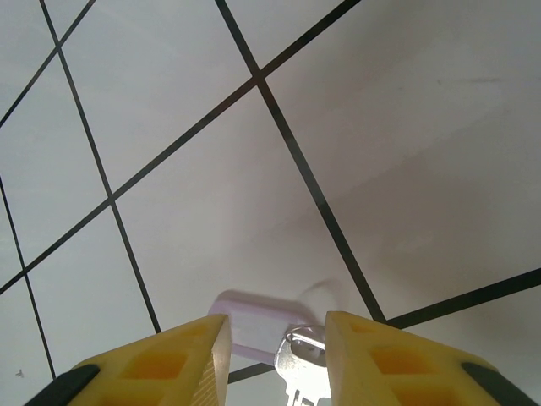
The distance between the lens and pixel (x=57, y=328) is 19.8 centimeters.
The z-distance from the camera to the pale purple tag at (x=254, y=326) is 13.2 centimeters.
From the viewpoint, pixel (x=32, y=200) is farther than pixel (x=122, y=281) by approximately 4.0 centimeters.
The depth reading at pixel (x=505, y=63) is 9.1 centimeters.
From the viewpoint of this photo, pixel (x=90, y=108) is 17.9 centimeters away.
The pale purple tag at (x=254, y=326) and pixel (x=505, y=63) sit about 11.9 centimeters from each other.
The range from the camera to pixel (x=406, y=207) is 10.4 centimeters.
